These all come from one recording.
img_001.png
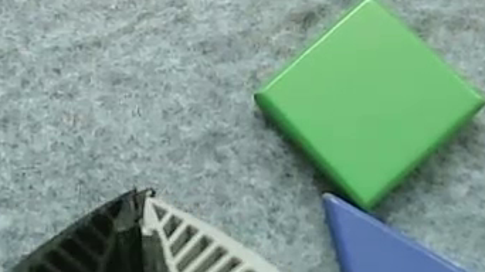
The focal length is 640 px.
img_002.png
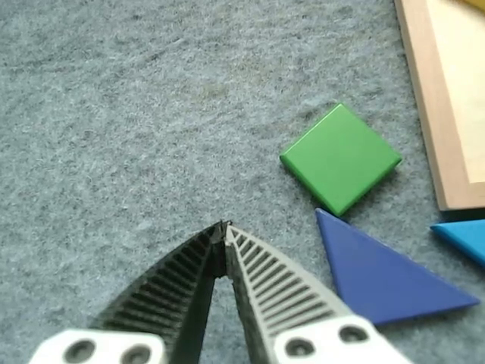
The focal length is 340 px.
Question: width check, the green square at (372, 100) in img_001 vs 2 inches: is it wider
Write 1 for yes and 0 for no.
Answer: 0

